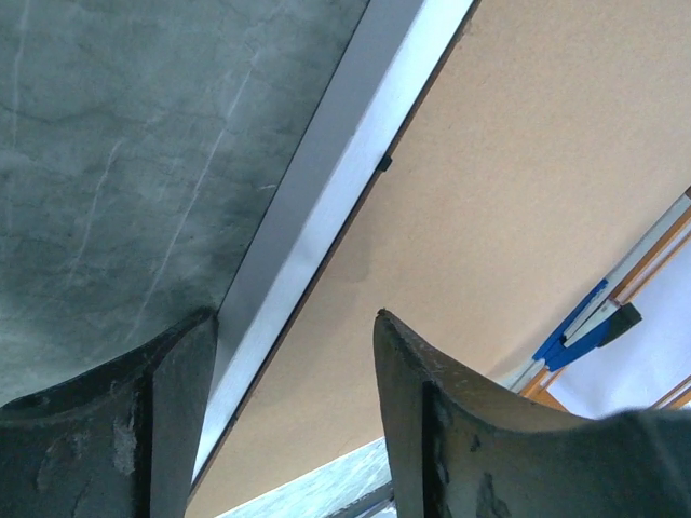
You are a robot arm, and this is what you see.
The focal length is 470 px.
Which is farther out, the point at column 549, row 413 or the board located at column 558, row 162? board located at column 558, row 162
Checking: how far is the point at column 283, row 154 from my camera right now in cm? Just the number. 12
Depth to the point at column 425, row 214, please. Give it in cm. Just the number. 17
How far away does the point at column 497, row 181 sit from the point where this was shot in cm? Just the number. 20
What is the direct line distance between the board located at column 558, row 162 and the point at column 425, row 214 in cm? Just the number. 9
